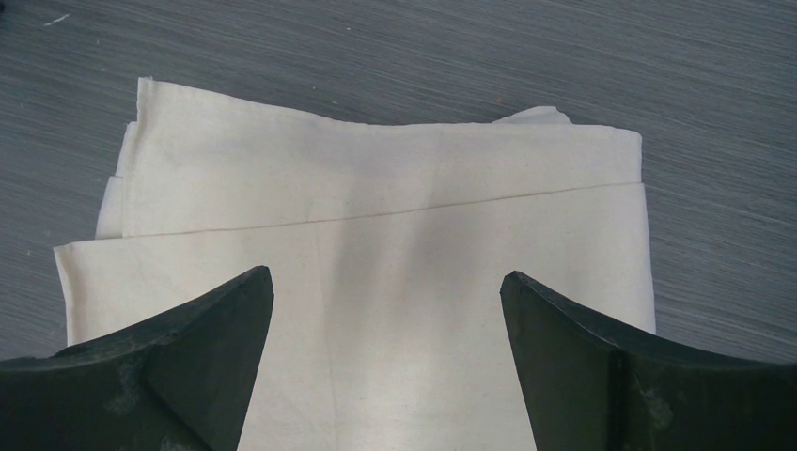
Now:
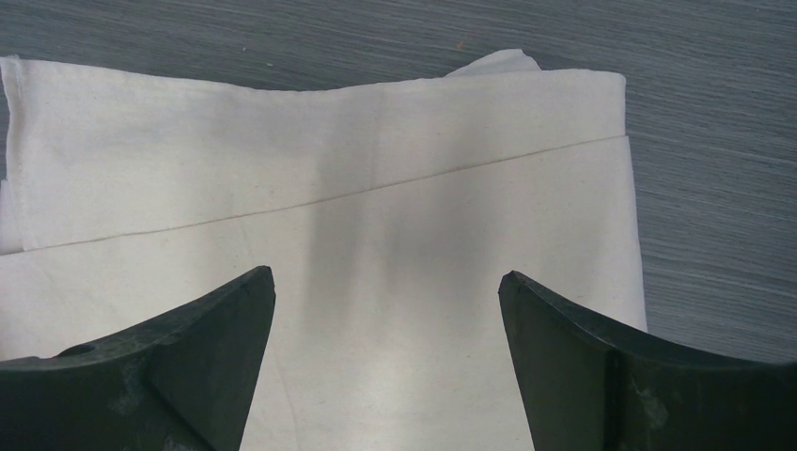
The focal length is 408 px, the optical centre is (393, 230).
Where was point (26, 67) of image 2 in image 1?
[156, 86]
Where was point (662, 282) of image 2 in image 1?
[669, 320]
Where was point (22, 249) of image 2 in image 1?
[121, 235]
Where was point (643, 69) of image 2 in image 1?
[654, 133]
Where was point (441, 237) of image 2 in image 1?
[484, 254]
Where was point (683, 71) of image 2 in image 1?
[688, 137]
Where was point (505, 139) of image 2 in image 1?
[542, 176]
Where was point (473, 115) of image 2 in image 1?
[517, 154]
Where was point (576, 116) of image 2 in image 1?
[601, 163]
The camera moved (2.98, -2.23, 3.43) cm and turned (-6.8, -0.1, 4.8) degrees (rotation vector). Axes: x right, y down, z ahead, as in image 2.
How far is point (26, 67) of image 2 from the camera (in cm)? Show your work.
In image 1: (156, 86)
Lens distortion: small
Corrected for the turn = (156, 86) rotated by (6.8, 0.1, -4.8) degrees = (132, 51)
Parallax in x = 132 - 26 = 106 px
Pixels from centre = 132 - 393 = -261 px
Depth = (focal length · move right - pixels from centre · move ahead) / parallax = (408 · 2.98 - (-261) · 3.43) / 106 = (1215.84 - (-895.23)) / 106 = 2111.07 / 106 = 19.9 cm
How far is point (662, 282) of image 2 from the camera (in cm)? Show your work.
In image 1: (669, 320)
Lens distortion: small
Corrected for the turn = (669, 320) rotated by (6.8, 0.1, -4.8) degrees = (670, 248)
Parallax in y = 248 - 282 = -34 px
Pixels from centre = 248 - 230 = 18 px
Depth = (focal length · move down - pixels from centre · move ahead) / parallax = (408 · (-2.23) - 18 · 3.43) / (-34) = (-909.84 - 61.74) / (-34) = -971.58 / (-34) = 28.6 cm
